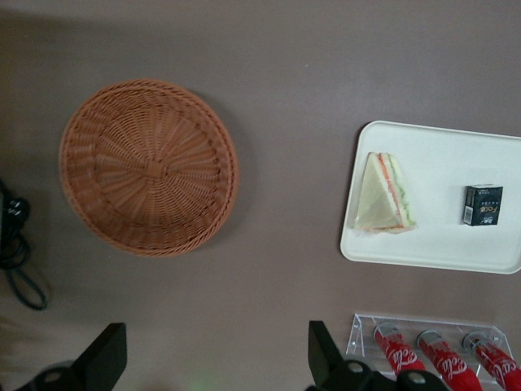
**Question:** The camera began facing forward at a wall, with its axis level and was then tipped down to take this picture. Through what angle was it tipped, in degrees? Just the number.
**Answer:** 77

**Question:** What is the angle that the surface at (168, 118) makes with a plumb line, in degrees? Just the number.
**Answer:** 88

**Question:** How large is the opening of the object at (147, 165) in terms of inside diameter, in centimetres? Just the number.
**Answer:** 27.3

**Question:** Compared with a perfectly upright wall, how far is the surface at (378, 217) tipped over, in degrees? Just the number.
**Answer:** 14

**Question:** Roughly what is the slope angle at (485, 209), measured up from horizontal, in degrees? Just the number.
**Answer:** 2

